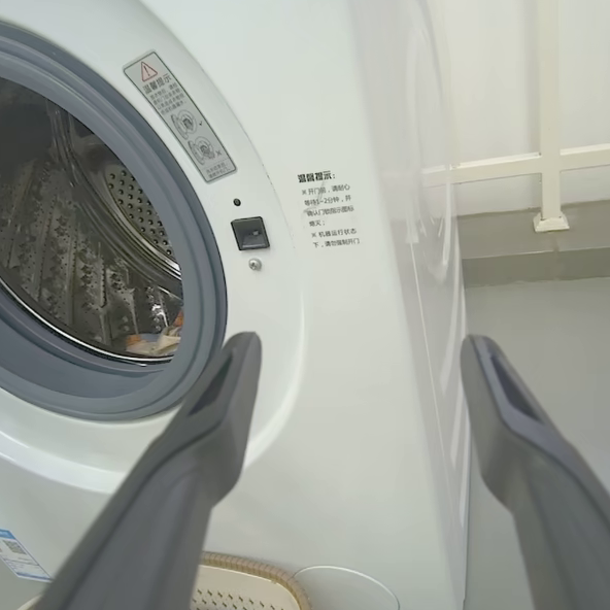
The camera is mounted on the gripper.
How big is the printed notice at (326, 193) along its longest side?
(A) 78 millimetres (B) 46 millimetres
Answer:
(B)
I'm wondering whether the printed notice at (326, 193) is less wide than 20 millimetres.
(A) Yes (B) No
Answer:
(B)
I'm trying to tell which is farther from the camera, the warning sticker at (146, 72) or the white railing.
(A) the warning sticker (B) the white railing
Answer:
(B)
